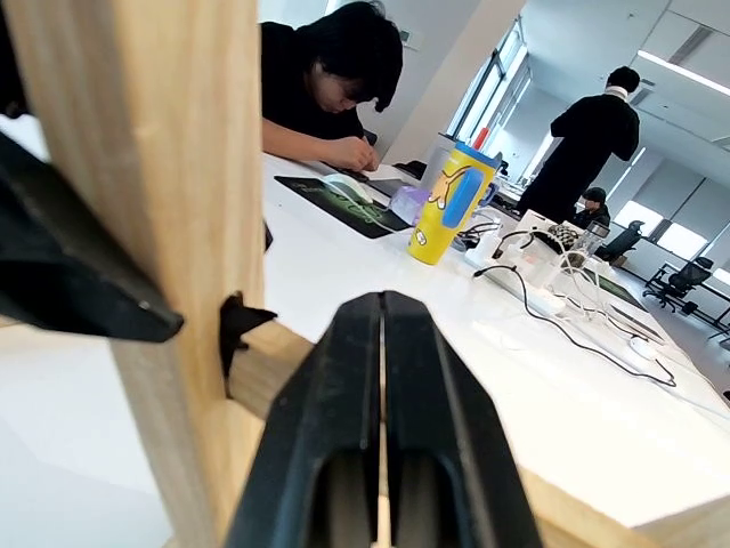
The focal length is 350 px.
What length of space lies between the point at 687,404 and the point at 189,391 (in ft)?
2.028

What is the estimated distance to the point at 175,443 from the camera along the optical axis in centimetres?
9.4

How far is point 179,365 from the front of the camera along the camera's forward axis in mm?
79

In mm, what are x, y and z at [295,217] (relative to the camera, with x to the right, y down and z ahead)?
(-97, -97, 454)

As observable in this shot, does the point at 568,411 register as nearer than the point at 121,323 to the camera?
No

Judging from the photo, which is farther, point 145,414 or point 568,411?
point 568,411

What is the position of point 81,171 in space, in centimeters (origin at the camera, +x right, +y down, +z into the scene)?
(-5.1, -2.1, 6.1)

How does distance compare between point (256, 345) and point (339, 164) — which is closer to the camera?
point (256, 345)

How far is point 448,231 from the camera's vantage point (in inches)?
20.25

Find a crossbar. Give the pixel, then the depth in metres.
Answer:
(275, 359), 0.089 metres

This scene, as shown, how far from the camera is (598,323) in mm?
585

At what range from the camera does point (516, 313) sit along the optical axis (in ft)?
1.613

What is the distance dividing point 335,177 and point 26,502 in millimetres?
637

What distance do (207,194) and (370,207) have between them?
57.5 centimetres

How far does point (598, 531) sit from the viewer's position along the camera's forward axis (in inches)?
3.44

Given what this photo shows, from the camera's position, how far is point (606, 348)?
20.17 inches

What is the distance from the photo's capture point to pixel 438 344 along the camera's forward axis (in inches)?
2.81

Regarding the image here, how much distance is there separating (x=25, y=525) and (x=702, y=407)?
0.694 meters
